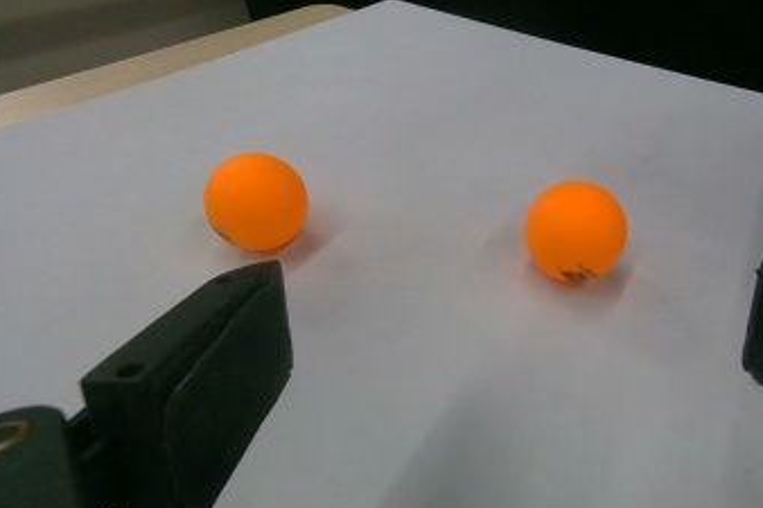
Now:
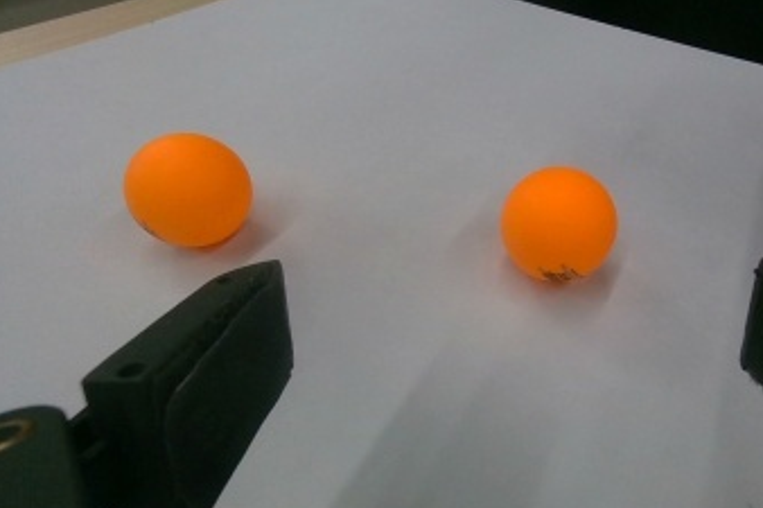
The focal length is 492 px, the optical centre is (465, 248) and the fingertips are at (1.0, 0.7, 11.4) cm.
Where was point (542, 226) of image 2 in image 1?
[561, 230]
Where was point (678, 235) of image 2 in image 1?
[684, 244]
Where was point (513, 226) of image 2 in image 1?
[535, 233]
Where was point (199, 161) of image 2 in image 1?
[265, 177]
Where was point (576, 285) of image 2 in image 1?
[592, 285]
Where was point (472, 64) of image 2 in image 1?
[495, 94]
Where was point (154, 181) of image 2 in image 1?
[228, 194]
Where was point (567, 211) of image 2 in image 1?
[583, 219]
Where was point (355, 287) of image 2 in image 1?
[395, 287]
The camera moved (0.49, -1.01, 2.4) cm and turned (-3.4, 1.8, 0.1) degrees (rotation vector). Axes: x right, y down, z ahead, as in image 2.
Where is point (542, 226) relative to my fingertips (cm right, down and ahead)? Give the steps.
Match in image 1: (561, 230)
Lens distortion: small
Without the rotation = (561, 230) rotated by (3.4, -1.8, -0.1) degrees = (545, 201)
Parallax in y = 201 - 226 = -25 px
Pixels from centre = 201 - 248 = -47 px
Depth = (focal length * move down - pixels from centre * move ahead) / parallax = (492 * (-1.01) - (-47) * 2.4) / (-25) = (-496.92 - (-112.8)) / (-25) = -384.12 / (-25) = 15.4 cm
Right of the camera = (x - centre x) * depth / focal length = (542 - 465) * 15.4 / 492 = 2.4 cm
Down from the camera = (y - centre y) * depth / focal length = (226 - 248) * 15.4 / 492 = -0.7 cm
Offset = (right, down, depth) - fingertips = (2.4, -0.7, 15.4) - (1.0, 0.7, 11.4) = (1.4, -1.4, 4.0) cm
Between the fingers? no
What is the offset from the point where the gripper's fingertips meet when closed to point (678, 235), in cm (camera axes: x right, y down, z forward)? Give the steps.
Match in image 1: (684, 244)
Lens distortion: small, but the parallax is too slight for a reliable depth
Depth ≈ 20.2 cm
Right of the camera = (x - centre x) * depth / focal length = (678 - 465) * 20.2 / 492 = 8.7 cm
Down from the camera = (y - centre y) * depth / focal length = (235 - 248) * 20.2 / 492 = -0.5 cm
Offset = (right, down, depth) - fingertips = (8.7, -0.5, 20.2) - (1.0, 0.7, 11.4) = (7.7, -1.2, 8.8) cm
Between the fingers? no
